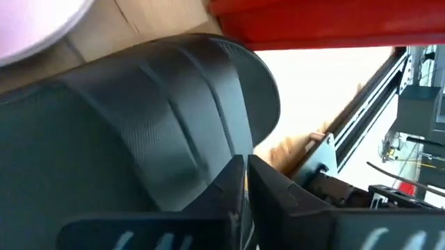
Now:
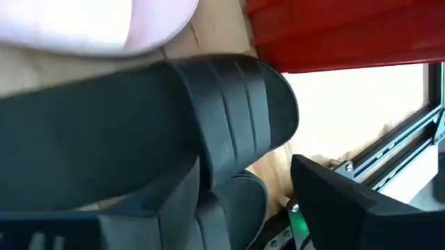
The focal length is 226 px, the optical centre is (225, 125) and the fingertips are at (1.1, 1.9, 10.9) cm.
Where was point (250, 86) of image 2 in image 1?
[217, 81]
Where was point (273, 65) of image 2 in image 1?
[242, 42]
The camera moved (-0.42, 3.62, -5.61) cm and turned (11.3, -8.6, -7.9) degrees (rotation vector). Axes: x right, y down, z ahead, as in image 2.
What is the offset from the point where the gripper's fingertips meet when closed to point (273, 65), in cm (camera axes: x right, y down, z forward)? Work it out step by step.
In image 1: (242, 42)
Lens distortion: small
Without the rotation = (242, 42) rotated by (-11.3, 8.6, 7.9) degrees = (283, 94)
Shift in y = 94 - 65 = 29 px
Pixels from centre = 94 - 125 = -31 px
Depth = (focal length × move down - pixels from centre × move ahead) / shift = (226 × 3.62 - (-31) × (-5.61)) / 29 = (818.12 - 173.91) / 29 = 644.21 / 29 = 22.2 cm
Right of the camera = (x - centre x) × depth / focal length = (273 - 225) × 22.2 / 226 = 4.7 cm
Down from the camera = (y - centre y) × depth / focal length = (65 - 125) × 22.2 / 226 = -5.9 cm
From the fingertips = (right, down, depth) - fingertips = (4.7, -5.9, 22.2) - (1.1, 1.9, 10.9) = (3.6, -7.8, 11.3) cm
Between the fingers? no
